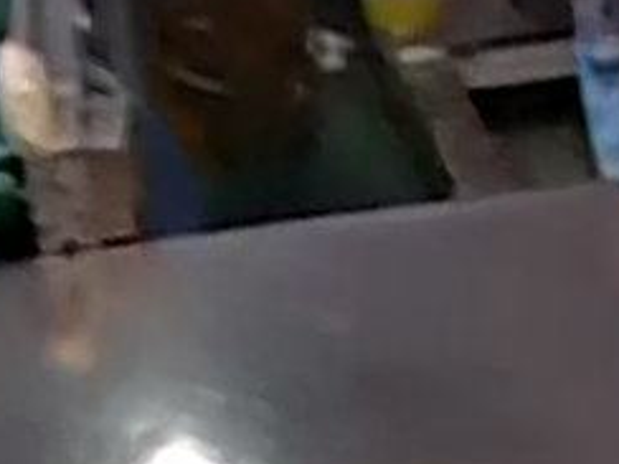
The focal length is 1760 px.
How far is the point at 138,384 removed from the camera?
1328 mm

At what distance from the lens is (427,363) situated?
1.18m

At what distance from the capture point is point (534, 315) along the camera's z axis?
117.8 cm

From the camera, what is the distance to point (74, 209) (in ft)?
4.24

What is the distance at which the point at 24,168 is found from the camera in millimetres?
1292

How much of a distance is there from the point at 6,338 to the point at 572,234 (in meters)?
0.43

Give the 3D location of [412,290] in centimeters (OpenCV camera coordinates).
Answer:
(7.0, 4.0, 120.8)

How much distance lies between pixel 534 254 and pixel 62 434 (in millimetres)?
397

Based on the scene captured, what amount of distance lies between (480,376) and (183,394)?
0.26 metres

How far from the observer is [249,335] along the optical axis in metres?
1.28

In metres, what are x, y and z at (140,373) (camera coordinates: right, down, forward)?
(-0.125, 0.106, 1.329)

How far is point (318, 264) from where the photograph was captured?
126.8cm

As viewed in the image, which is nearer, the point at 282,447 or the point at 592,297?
the point at 592,297

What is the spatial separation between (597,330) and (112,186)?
1.208 feet

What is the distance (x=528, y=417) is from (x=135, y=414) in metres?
0.32

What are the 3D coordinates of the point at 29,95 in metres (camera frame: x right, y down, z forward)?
(-0.197, -0.097, 1.279)

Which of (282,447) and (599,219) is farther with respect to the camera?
(282,447)

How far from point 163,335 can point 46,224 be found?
11.7 cm

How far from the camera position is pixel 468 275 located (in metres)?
1.20

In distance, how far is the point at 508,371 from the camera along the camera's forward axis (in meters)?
1.16
